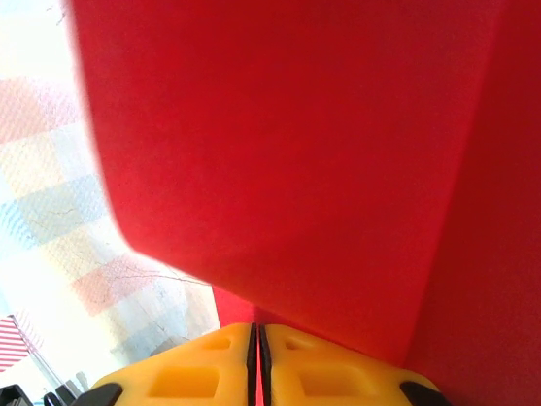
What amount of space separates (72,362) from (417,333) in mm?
369

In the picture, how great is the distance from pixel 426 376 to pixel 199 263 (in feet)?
0.196

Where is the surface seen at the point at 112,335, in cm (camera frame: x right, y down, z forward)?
(-8.4, 7.1, 20.0)

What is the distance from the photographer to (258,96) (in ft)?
0.213

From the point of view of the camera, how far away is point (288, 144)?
0.065 m

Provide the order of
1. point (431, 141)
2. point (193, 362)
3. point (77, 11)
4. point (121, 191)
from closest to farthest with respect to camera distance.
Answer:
1. point (431, 141)
2. point (193, 362)
3. point (77, 11)
4. point (121, 191)

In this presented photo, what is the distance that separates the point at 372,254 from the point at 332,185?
1.3 centimetres

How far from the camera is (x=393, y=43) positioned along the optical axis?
0.154 feet

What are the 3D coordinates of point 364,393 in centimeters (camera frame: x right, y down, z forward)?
(1.5, 3.1, 6.2)

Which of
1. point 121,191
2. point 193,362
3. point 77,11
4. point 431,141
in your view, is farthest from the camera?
point 121,191

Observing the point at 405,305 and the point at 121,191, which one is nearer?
the point at 405,305

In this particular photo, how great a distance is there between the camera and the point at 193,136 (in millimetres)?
81

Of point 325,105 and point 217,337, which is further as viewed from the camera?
point 217,337

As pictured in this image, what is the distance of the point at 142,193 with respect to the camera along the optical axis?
10.7 centimetres

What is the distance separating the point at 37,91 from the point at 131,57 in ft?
0.237

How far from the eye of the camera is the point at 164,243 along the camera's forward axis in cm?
11.1

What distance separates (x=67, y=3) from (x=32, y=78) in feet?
0.161

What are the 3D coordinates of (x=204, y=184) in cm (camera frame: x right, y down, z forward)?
(-1.5, -0.4, 8.5)

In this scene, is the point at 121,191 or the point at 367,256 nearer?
the point at 367,256

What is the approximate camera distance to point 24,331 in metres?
0.546

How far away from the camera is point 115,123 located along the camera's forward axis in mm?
102

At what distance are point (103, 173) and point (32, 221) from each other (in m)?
0.137

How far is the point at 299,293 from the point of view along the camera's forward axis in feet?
0.257
